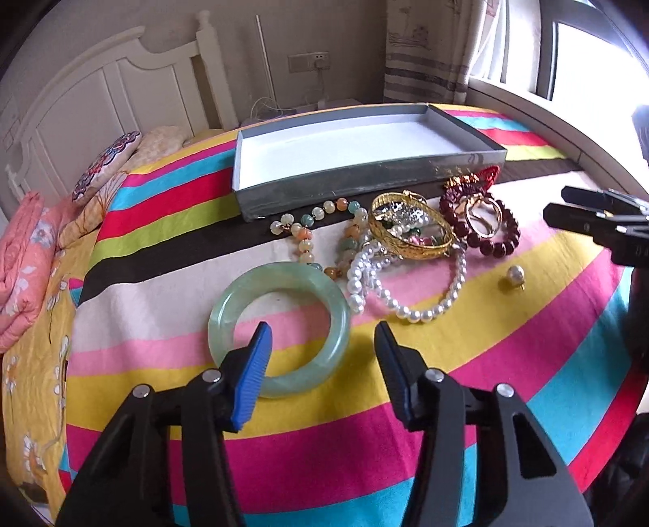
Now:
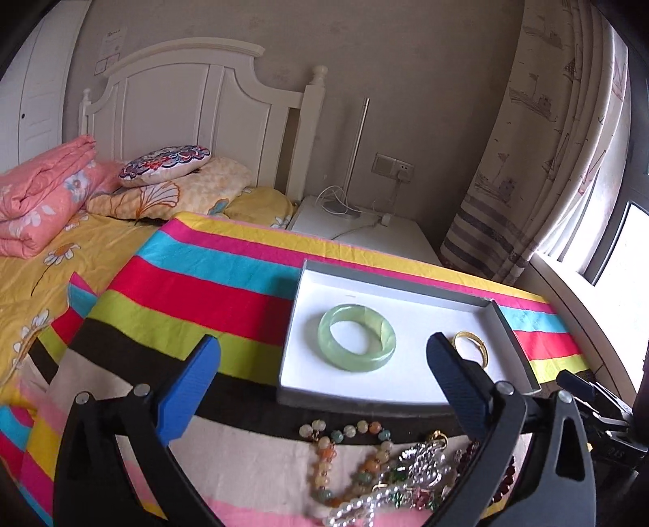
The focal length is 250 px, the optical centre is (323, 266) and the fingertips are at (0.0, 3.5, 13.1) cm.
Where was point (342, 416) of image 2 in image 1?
[306, 207]
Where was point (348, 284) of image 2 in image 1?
[285, 133]
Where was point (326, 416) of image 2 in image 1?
[292, 212]
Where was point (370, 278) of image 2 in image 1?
[301, 120]
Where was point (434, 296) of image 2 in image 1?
[368, 116]
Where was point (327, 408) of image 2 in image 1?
[291, 206]
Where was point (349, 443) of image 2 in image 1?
[321, 225]
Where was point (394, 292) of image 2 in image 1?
[328, 124]
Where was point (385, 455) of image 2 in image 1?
[362, 219]
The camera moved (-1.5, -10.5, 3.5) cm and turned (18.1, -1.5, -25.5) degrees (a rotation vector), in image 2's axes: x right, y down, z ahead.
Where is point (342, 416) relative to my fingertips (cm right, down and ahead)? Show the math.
Match in image 1: (306, 207)
Lens distortion: too large to triangulate
Depth: about 17.6 cm
Right of the camera: about 1.5 cm
Down from the camera: about 12.1 cm
Offset = (right, down, depth) - fingertips = (1.5, 12.1, 17.6) - (0.0, 3.5, 13.1) = (1.5, 8.6, 4.5) cm
If I closed now, would that point be between the fingertips? no
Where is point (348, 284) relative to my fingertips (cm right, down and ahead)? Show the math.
Match in image 1: (285, 133)
Lens distortion: too large to triangulate
Depth: about 30.9 cm
Right of the camera = (x - centre x) * depth / focal length = (348 - 323) * 30.9 / 250 = 3.1 cm
Down from the camera = (y - centre y) * depth / focal length = (284 - 266) * 30.9 / 250 = 2.2 cm
Offset = (right, down, depth) - fingertips = (3.1, 2.2, 30.9) - (0.0, 3.5, 13.1) = (3.1, -1.3, 17.8) cm
If I closed now, would that point be between the fingertips? no
